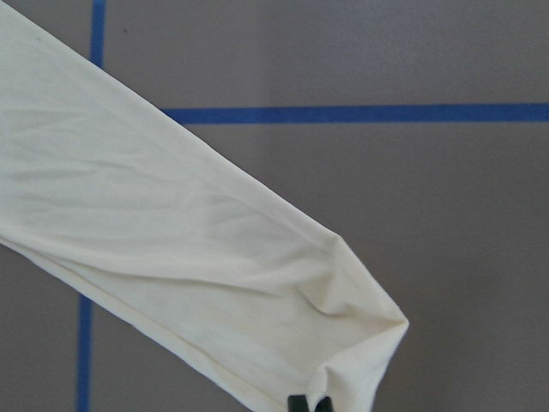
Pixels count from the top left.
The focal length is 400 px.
How far is it from point <286, 296> over to point <215, 278>? [m]
It's about 0.044 meters.
I'd like the distance from the camera to point <212, 43>. [m]
Its depth is about 0.251 meters.
In three-dimensional space, how far apart are point <76, 255> and point <231, 319>? [m]
Around 0.116 meters, point to point.
Estimate depth: point <215, 278>. [m]
0.239 meters or so.
camera to point <50, 148> distance pls
[m]
That's 0.273 meters.
